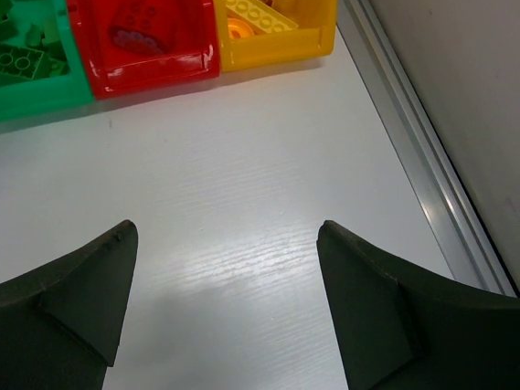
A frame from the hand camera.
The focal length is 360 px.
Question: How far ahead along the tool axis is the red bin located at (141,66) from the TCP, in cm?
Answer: The red bin located at (141,66) is 21 centimetres ahead.

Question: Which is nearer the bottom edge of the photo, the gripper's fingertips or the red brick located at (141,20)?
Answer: The gripper's fingertips are closer to the bottom edge than the red brick located at (141,20).

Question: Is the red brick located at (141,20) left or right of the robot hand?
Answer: For the red brick located at (141,20), it's left.

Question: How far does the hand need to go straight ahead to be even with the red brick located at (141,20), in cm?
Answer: I'd say 26 centimetres.

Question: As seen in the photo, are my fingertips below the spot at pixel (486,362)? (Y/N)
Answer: N.

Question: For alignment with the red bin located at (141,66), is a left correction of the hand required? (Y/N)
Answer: Y

